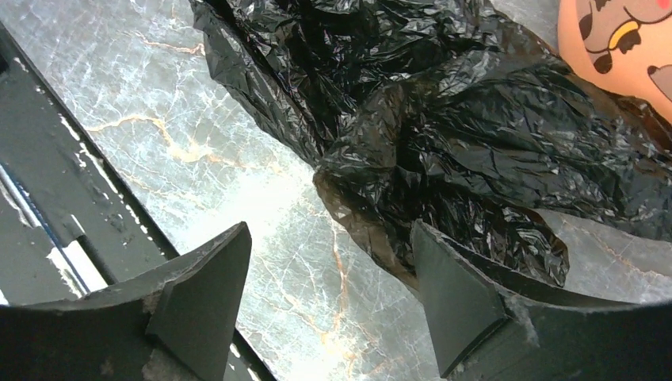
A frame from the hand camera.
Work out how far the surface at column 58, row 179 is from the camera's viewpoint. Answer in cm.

26

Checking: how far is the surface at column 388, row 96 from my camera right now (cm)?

14

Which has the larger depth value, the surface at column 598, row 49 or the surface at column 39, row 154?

surface at column 39, row 154

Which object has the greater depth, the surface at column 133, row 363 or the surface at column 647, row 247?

surface at column 647, row 247

